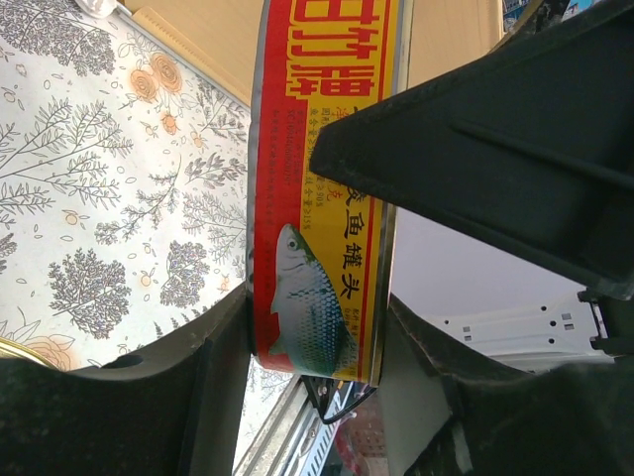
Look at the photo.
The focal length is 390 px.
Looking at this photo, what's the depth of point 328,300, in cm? approx. 11.3 centimetres
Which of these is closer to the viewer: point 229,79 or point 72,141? point 72,141
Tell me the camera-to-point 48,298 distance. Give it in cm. approx. 23.7 centimetres
